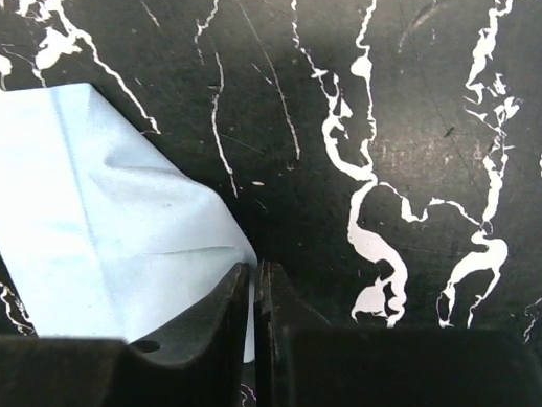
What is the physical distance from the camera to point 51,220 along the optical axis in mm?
181

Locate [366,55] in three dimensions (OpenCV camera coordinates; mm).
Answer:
(33, -51, 144)

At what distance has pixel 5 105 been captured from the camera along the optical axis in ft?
0.54

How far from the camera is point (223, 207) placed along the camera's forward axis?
16.6 centimetres

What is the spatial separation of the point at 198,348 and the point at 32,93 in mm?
139

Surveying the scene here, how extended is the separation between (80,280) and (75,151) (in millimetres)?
63

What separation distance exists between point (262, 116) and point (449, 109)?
67 mm

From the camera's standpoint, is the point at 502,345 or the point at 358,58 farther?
the point at 358,58

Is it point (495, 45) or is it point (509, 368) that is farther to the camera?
point (495, 45)

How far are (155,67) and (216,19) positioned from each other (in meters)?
0.03

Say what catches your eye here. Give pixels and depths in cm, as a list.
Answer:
- light blue cloth [86,209]: 17.7 cm

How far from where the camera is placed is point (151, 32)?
0.15 m

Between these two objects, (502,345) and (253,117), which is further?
(253,117)

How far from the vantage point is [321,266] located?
17.5 cm

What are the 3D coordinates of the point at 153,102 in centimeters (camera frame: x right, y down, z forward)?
(-4.4, -3.8, 15.8)

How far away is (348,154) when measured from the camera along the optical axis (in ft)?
0.51

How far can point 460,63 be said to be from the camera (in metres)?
0.14

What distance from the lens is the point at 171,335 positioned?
0.260 feet
